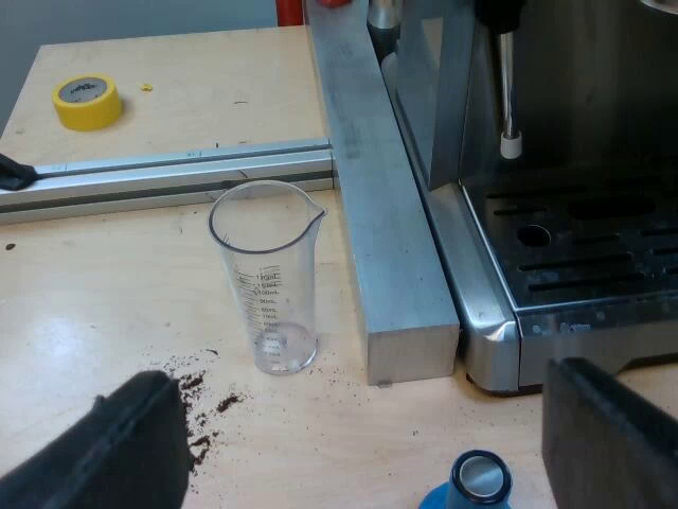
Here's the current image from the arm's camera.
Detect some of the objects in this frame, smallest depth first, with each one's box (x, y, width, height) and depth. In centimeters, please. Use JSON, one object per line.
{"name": "blue cylindrical object", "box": [420, 450, 92, 59], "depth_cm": 27.4}
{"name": "clear plastic measuring cup", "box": [209, 180, 117, 194], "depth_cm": 35.7}
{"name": "silver espresso machine", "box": [381, 0, 297, 392], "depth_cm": 40.3}
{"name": "aluminum rail", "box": [0, 139, 333, 85], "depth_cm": 48.3}
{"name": "yellow tape roll", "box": [52, 74, 70, 57], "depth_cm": 55.9}

